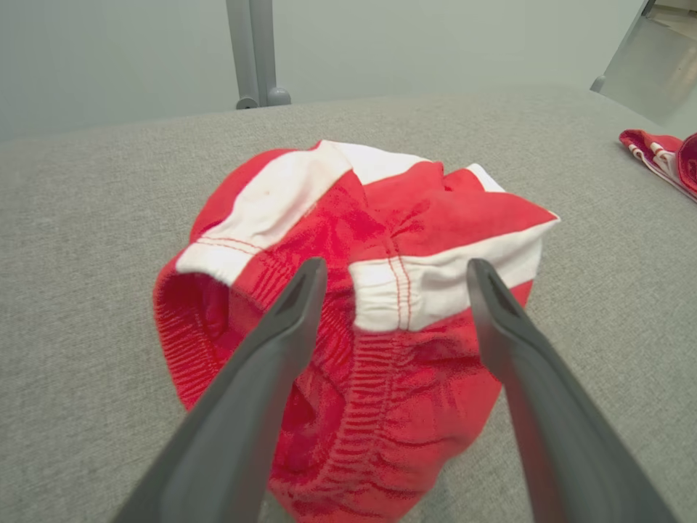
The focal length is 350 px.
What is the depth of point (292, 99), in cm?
66.1
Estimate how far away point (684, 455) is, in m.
0.178
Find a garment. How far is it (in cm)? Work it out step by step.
Pixel: (361, 205)
Edges: (196, 219), (490, 409)
Apparent span = sqrt((490 - 196)^2 + (409 - 219)^2) = 350 px
Real span ≈ 13.6 cm
Depth = focal length * real span / apparent span = 350 * 13.6 / 350 = 13.6 cm
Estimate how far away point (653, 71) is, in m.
2.090
